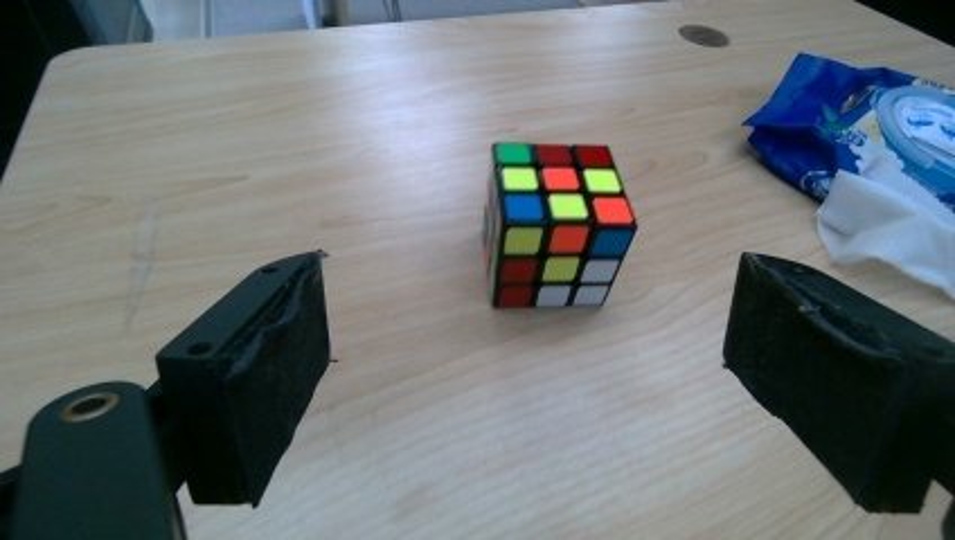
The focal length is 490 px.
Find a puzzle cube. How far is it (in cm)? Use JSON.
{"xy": [559, 214], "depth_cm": 20.0}
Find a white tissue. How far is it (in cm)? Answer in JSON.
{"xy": [884, 219], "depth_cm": 26.4}
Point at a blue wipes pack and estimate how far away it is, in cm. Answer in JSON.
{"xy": [848, 118], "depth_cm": 32.0}
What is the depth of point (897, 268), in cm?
27.2
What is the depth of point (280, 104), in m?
0.338
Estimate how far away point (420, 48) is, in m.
0.409
